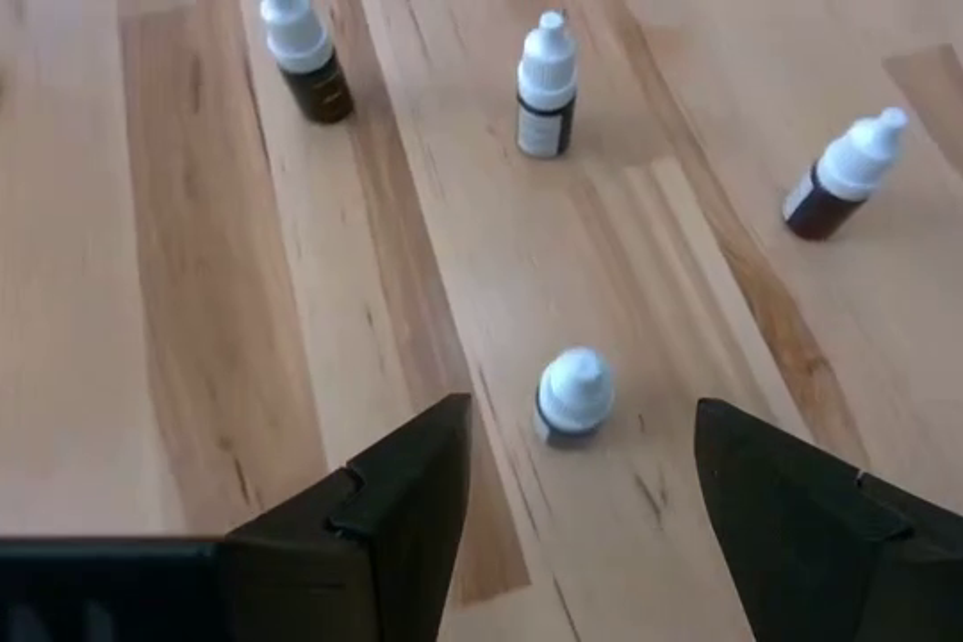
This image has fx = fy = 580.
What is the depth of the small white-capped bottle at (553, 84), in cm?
17.0
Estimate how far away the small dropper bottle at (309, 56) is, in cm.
17.3
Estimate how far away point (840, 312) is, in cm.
17.8
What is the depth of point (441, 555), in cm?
8.6
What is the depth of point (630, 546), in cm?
15.0
